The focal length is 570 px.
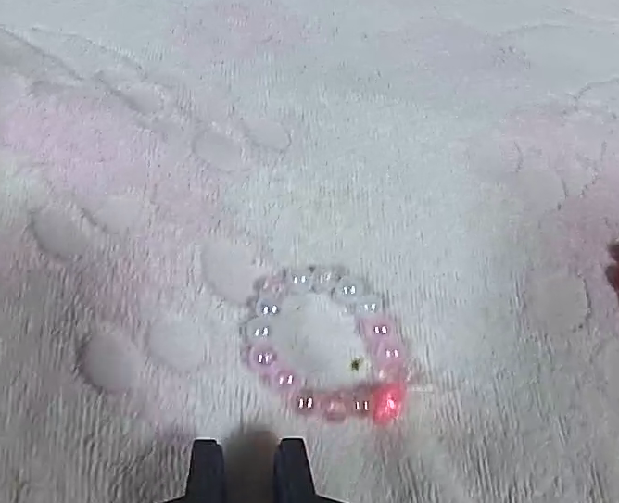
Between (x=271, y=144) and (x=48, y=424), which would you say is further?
(x=271, y=144)

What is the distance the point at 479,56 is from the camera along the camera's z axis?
0.731 ft

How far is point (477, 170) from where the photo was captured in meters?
0.183

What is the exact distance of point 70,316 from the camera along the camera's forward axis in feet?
0.449

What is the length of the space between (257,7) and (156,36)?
46 millimetres

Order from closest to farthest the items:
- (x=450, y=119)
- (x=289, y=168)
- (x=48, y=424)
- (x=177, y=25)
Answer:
(x=48, y=424) < (x=289, y=168) < (x=450, y=119) < (x=177, y=25)

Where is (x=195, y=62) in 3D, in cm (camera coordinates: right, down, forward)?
(-4.1, -7.1, 20.2)

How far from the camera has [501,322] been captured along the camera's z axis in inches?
6.15

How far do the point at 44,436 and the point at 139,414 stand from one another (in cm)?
2.4

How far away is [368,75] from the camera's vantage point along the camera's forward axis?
20.5 centimetres

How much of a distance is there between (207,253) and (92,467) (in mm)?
65

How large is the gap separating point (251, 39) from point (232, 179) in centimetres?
7.6

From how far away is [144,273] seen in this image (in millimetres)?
148

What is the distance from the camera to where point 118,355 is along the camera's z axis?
0.440 feet

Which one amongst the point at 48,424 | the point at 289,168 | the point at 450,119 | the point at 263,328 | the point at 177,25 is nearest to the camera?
the point at 48,424

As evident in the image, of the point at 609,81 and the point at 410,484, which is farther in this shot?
the point at 609,81

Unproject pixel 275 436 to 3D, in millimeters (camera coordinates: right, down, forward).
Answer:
(-8, 44, 130)

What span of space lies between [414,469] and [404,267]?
0.187 feet

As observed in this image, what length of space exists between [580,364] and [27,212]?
0.167m

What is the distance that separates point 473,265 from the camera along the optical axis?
16.5cm

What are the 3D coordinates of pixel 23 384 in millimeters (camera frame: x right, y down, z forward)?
(-70, 32, 125)

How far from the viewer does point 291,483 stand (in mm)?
103

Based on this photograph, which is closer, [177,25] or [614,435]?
[614,435]
